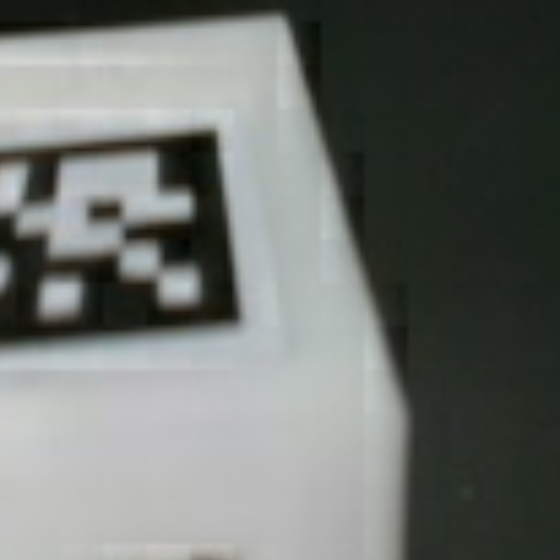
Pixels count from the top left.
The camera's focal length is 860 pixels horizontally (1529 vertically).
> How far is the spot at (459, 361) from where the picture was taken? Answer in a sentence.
From the lens, the spot at (459, 361) is about 153 millimeters away.
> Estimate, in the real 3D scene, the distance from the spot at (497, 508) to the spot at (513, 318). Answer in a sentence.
The segment joining the spot at (497, 508) and the spot at (513, 318) has a length of 21 millimeters.
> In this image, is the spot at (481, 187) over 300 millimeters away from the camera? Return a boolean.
False
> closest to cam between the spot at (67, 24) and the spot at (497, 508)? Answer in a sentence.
Of the spot at (67, 24) and the spot at (497, 508), the one in front from the camera's view is the spot at (67, 24).
